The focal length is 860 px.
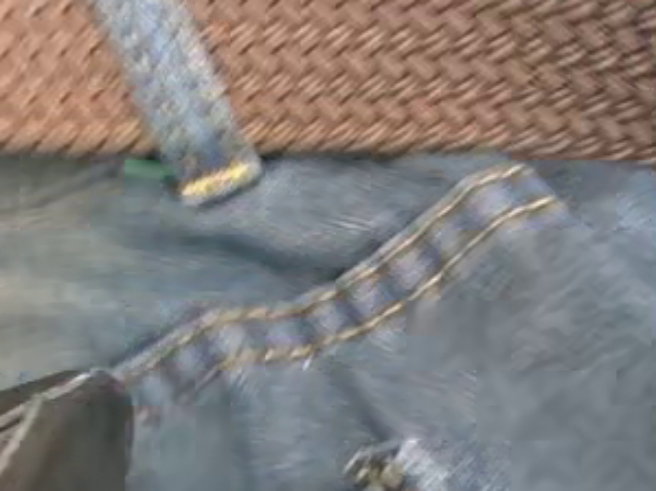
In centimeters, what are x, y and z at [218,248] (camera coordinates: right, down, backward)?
(-1.6, 0.1, -12.5)

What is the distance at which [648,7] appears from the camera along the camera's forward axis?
0.100m

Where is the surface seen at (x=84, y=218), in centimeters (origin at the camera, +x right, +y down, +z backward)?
(-3.7, -0.4, -13.3)

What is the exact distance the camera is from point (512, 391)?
100 mm

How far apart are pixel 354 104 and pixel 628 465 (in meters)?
0.056

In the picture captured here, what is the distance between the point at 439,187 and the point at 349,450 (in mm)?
35

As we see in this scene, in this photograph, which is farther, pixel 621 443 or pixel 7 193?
pixel 7 193

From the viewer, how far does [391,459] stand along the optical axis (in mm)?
99

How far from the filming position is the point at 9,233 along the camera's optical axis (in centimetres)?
13.4

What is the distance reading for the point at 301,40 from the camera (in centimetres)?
11.1

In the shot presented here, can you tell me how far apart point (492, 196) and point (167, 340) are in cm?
5.0

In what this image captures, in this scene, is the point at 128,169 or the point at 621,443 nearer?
the point at 621,443

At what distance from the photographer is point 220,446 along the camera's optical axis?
0.108 meters

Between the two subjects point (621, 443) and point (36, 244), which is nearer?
point (621, 443)

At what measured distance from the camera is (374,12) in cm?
11.0

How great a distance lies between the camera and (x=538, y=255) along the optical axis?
0.334 feet

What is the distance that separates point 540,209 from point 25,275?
0.077m

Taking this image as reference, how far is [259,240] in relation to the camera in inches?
4.69

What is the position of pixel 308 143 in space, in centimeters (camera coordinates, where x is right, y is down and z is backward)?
(-0.2, -1.3, -11.2)

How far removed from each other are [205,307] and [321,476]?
3.4cm
